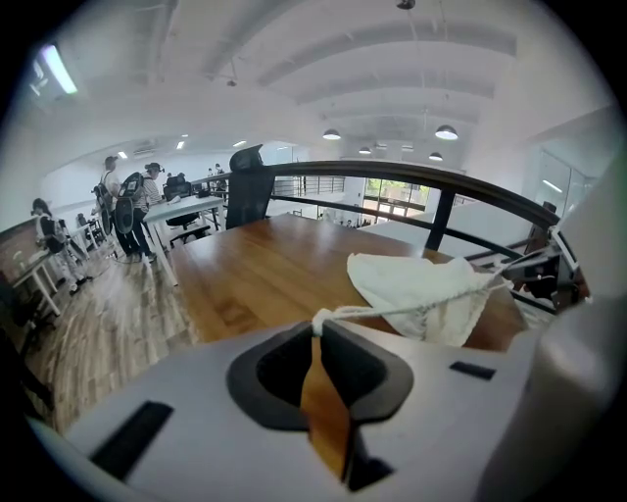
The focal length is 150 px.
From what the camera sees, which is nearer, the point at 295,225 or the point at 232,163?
the point at 295,225

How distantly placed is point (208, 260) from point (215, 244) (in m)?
0.108

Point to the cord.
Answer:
(392,312)

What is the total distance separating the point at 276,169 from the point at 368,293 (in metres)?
0.942

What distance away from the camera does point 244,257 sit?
38.4cm

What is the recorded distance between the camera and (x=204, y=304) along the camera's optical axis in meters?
0.231

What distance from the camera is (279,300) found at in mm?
256

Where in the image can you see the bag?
(420, 289)

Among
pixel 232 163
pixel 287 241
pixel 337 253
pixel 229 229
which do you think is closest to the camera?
pixel 337 253

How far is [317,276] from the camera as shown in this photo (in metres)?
0.322

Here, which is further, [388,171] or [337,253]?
[388,171]

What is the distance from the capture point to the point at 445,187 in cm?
43.3

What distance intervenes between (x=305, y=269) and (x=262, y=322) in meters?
0.160

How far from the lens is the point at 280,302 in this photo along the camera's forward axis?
25.2 cm

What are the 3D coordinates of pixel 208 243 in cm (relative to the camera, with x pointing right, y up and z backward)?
(-37.2, 2.4, -45.4)

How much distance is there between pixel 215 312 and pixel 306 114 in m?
5.647

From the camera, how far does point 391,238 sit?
1.710 feet

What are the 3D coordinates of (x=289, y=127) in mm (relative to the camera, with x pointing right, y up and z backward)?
(-766, 3792, -3770)

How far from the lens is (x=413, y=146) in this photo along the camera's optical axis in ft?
13.003
